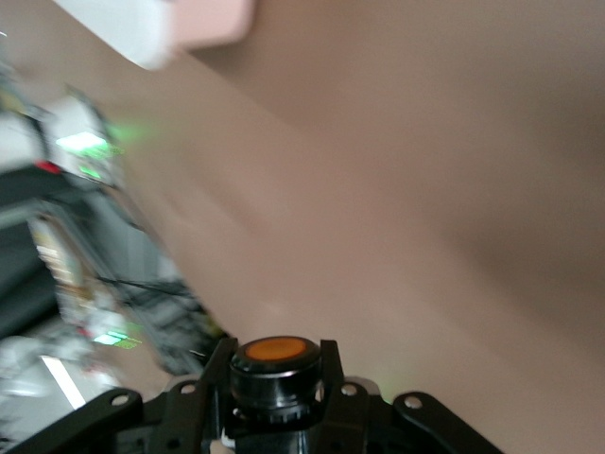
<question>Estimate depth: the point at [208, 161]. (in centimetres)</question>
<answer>Around 65.4 centimeters</answer>
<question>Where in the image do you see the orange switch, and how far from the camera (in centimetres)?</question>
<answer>[275, 363], 15.0 centimeters</answer>
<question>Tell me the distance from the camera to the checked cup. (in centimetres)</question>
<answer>Not visible</answer>
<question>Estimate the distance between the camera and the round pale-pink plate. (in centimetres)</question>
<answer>No round pale-pink plate in view</answer>
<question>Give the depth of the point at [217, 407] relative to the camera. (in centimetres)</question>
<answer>Around 12.8 centimeters</answer>
